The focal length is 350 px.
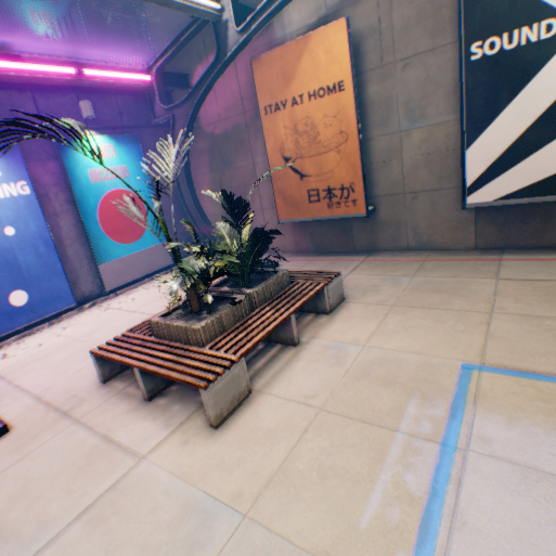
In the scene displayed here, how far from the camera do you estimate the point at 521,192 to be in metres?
7.11

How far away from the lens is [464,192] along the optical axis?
7636mm

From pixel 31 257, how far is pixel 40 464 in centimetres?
608

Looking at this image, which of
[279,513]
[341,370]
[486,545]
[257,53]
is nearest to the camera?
[486,545]

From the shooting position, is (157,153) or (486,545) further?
(157,153)

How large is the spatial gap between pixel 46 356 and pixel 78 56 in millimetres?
8135

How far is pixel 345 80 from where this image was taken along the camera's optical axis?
801 centimetres

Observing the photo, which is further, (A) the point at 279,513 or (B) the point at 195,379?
(B) the point at 195,379

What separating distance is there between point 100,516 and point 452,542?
304cm

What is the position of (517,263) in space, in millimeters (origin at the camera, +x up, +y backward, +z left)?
(289, -7388, -4825)

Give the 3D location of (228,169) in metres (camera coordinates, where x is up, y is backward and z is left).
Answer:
(3.70, -11.69, 1.73)

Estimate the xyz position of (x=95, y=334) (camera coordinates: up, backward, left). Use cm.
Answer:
(-128, -763, 416)

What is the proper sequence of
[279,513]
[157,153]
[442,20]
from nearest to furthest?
[279,513]
[442,20]
[157,153]

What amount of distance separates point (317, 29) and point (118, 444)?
9898mm

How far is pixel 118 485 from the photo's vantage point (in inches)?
140

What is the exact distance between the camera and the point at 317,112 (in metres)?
8.59

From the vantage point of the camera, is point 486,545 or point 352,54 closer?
point 486,545

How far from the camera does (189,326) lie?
490 cm

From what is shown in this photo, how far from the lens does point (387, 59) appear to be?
8180 mm

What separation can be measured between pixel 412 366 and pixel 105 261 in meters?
8.76

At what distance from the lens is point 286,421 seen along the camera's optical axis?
4087mm

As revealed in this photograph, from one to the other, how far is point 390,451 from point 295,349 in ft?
7.65

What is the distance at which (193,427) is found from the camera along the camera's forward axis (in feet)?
13.8
